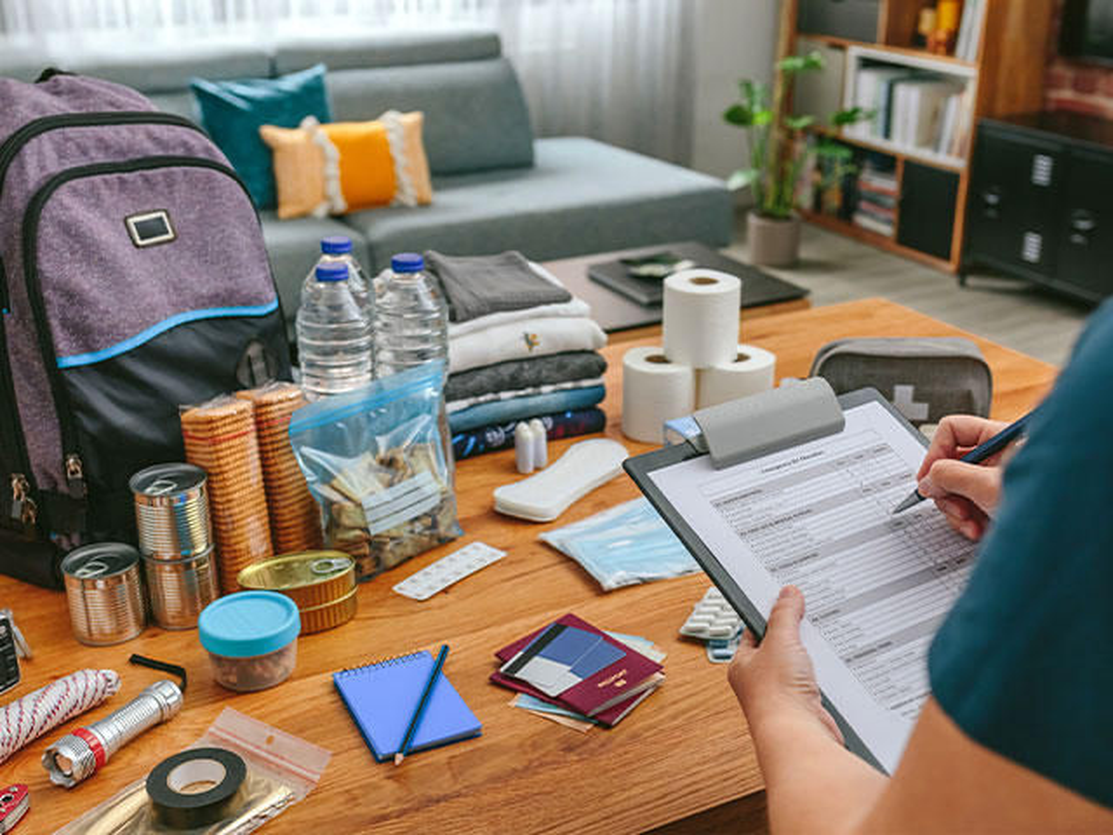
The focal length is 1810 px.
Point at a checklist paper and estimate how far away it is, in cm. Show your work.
Position in the image: (839, 559)
Opposite edges: (769, 454), (926, 698)
Apparent size = sqrt((926 - 769)**2 + (698 - 454)**2) = 290 px
Real size ~ 25.0 cm
Distance from the camera = focal length * real size / apparent size = 1810 * 25.0 / 290 = 156.0 cm
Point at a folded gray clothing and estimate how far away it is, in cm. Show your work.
Position in the image: (526, 374)
Opposite edges: (446, 387), (606, 360)
Apparent size = sqrt((606 - 446)**2 + (387 - 360)**2) = 162 px
Real size ~ 18.5 cm
Distance from the camera = focal length * real size / apparent size = 1810 * 18.5 / 162 = 206.7 cm
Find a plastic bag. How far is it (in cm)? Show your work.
Position in the image: (379, 468)
Opposite edges: (373, 383), (388, 567)
Apparent size = sqrt((388 - 373)**2 + (567 - 383)**2) = 185 px
Real size ~ 18.4 cm
Distance from the camera = focal length * real size / apparent size = 1810 * 18.4 / 185 = 180.0 cm
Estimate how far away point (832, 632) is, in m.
1.506
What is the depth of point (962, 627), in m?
1.108
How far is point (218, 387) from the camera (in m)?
1.836
